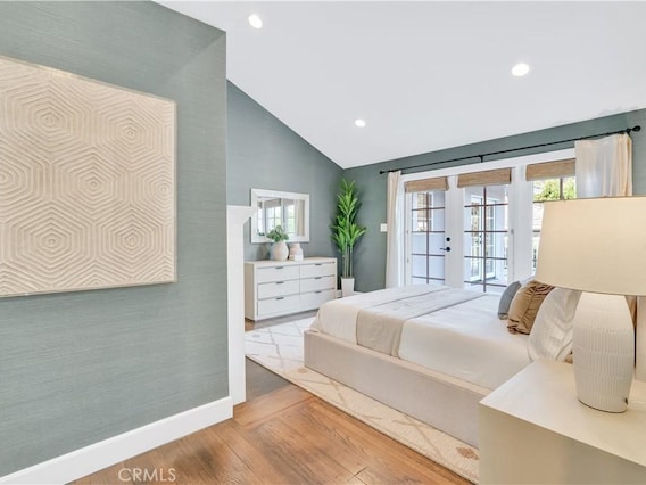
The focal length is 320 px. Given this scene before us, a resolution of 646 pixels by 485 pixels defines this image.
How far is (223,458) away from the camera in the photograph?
1687 millimetres

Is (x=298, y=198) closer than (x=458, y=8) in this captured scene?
No

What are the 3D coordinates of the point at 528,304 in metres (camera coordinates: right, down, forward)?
(1.18, 0.36, 1.85)

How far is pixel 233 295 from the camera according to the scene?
2161mm

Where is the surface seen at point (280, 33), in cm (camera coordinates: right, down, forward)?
(-40, -194, 300)

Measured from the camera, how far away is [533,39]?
2416mm

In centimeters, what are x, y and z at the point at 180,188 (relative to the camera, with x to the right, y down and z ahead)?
(-82, -31, 187)

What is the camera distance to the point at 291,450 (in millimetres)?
1743

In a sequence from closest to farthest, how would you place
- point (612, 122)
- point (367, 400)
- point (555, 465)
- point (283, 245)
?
point (555, 465)
point (367, 400)
point (612, 122)
point (283, 245)

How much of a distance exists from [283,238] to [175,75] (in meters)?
2.96

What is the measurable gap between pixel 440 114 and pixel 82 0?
3251 mm

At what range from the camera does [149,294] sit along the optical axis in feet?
5.81

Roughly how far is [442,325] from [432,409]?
0.49m

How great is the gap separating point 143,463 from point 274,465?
2.18ft

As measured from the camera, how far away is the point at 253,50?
11.2 ft

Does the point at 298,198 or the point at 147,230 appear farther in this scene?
the point at 298,198

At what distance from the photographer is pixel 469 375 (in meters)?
1.79

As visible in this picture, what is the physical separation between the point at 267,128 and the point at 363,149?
146 cm

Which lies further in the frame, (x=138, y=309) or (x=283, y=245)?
(x=283, y=245)

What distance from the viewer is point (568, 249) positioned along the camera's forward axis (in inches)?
42.2

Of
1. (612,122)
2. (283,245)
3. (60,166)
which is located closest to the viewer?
(60,166)

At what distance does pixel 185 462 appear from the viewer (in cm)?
165

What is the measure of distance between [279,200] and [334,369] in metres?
3.02
